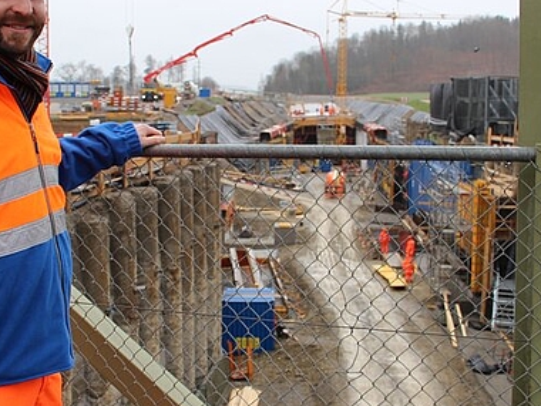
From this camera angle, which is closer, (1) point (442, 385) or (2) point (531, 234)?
(2) point (531, 234)

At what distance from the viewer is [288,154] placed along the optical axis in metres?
2.67

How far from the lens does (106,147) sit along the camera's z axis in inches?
105

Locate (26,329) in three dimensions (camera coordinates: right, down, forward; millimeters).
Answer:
(-663, 344, 2079)

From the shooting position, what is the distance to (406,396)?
49.6 feet

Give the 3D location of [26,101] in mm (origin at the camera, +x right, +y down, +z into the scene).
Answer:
(-688, -285, 2170)

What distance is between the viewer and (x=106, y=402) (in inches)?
396

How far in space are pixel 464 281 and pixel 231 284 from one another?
7698 millimetres

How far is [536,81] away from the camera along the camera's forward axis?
2416mm

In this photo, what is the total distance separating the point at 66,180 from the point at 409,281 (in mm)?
21307

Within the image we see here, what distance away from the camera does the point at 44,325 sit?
212 cm

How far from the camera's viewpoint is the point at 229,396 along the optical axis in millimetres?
15217

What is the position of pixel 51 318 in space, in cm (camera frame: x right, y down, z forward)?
(-61, 32, 215)

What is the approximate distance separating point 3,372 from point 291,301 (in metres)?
20.2

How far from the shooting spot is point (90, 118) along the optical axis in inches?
896

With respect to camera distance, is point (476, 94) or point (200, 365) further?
point (476, 94)

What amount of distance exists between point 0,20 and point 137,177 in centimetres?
997

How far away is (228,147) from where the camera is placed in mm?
2781

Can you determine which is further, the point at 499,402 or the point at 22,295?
the point at 499,402

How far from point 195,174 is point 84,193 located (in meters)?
4.74

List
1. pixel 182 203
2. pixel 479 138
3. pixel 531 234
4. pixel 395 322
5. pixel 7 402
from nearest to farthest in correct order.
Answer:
pixel 7 402, pixel 531 234, pixel 182 203, pixel 395 322, pixel 479 138

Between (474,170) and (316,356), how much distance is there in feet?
26.3

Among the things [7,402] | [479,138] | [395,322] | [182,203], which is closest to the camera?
[7,402]
